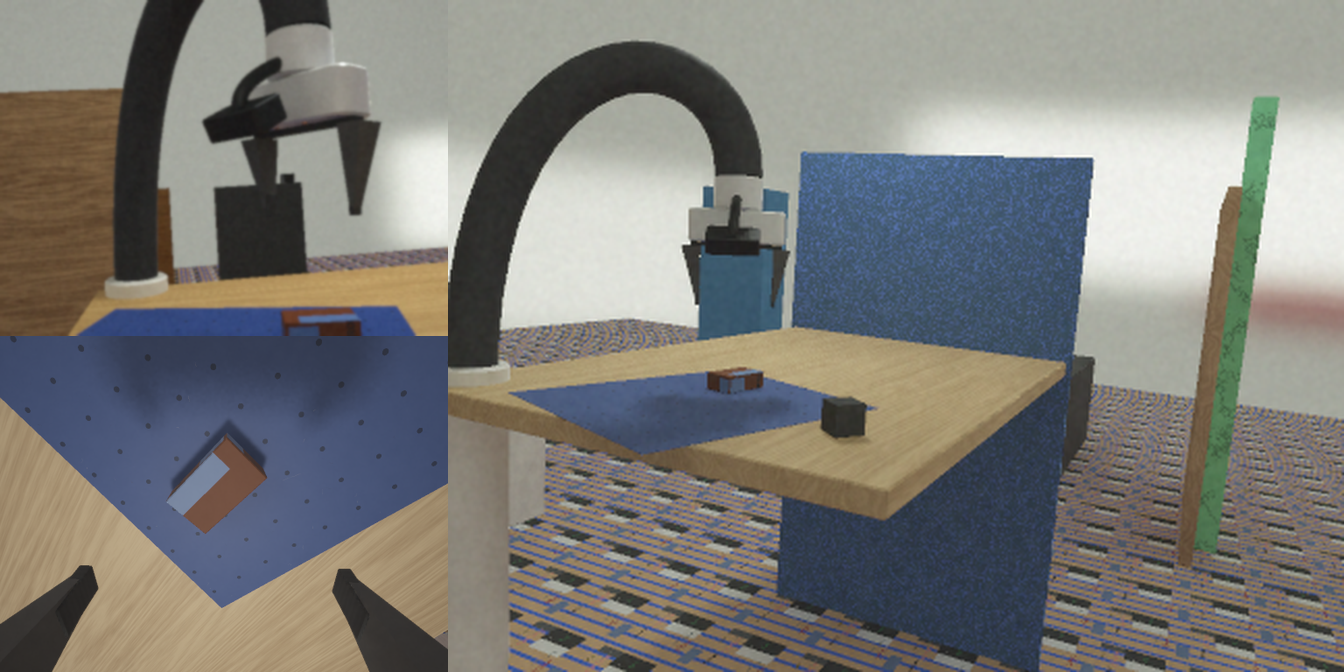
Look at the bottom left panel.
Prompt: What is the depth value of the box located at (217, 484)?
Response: 17.7 centimetres

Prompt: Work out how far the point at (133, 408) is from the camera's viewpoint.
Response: 17.9 centimetres

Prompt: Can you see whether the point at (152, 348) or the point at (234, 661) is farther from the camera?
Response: The point at (234, 661)

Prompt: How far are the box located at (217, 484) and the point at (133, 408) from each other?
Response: 8.4 centimetres

